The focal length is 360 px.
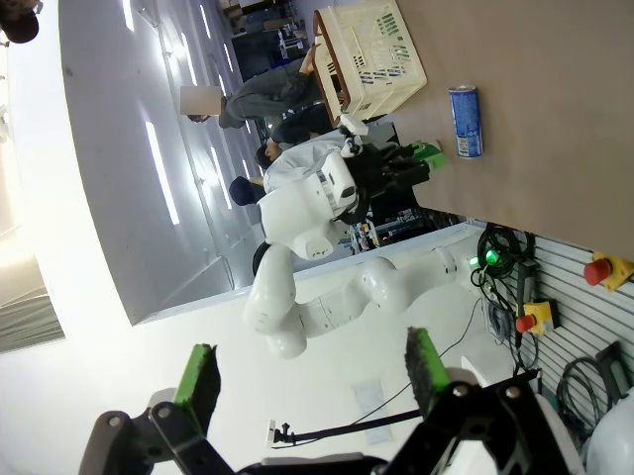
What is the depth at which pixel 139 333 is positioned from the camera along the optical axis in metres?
2.112

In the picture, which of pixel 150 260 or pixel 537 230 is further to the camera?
pixel 150 260

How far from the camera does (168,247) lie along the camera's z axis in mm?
3197

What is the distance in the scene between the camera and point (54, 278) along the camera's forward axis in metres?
2.064

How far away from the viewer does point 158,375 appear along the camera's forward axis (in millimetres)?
2120

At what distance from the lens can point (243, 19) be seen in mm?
6730

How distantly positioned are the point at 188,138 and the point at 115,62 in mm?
1706

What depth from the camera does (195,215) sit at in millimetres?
4111

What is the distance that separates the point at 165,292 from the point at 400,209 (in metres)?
2.283

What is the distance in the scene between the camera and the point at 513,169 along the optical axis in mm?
547

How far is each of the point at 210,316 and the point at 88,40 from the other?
2.514 m

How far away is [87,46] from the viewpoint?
2191mm

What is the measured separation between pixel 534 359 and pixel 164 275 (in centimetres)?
289.0

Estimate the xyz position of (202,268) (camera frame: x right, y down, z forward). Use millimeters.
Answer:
(-1304, 269, 3901)

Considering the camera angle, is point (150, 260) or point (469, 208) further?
point (150, 260)

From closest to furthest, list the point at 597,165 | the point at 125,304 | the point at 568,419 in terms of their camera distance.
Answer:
the point at 597,165
the point at 568,419
the point at 125,304

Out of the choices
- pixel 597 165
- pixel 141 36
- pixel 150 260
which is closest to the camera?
pixel 597 165

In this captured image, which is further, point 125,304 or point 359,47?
point 125,304

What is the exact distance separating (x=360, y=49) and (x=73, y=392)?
288.6cm

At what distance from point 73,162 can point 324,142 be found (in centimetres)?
168.9

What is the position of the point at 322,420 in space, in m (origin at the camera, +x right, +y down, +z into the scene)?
(0.030, 1.067, 1.992)

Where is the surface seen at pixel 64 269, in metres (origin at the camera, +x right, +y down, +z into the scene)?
(-1.777, 0.174, 2.065)

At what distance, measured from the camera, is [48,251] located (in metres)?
2.037
